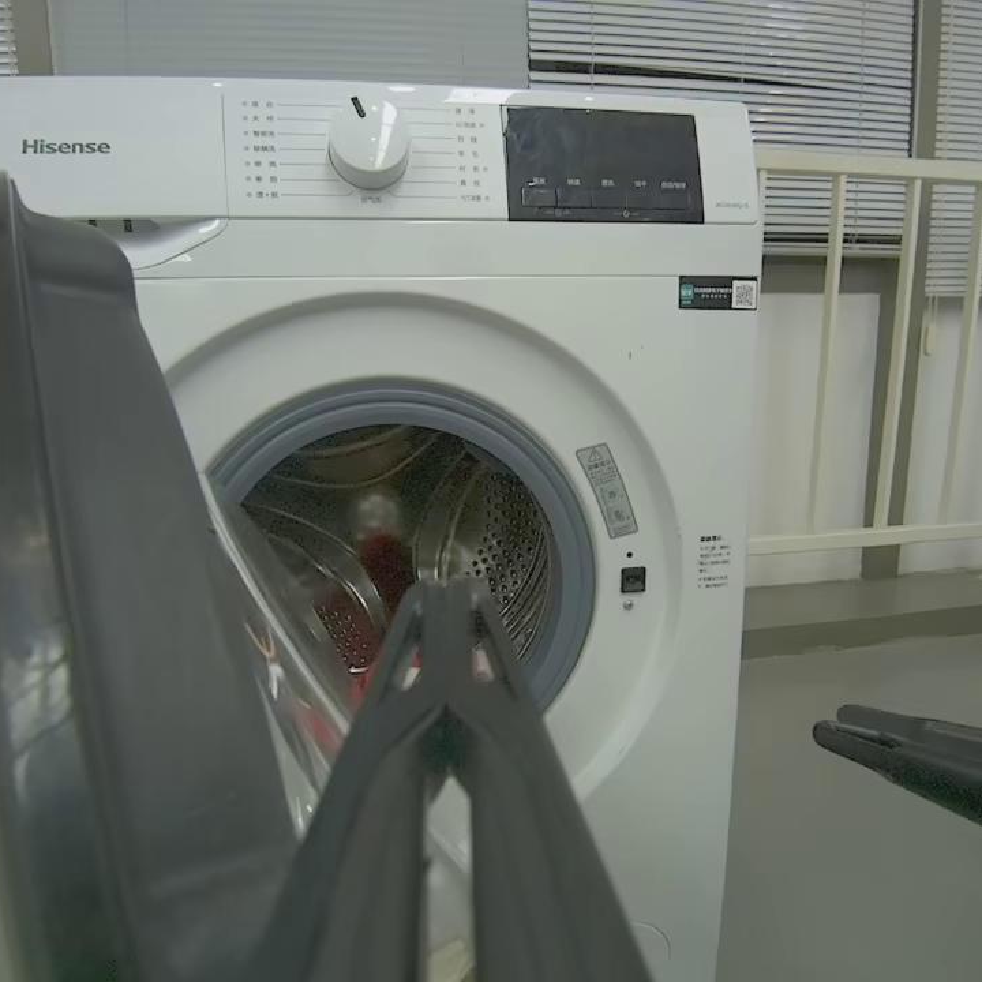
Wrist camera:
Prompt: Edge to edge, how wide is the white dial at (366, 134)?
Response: 5.0cm

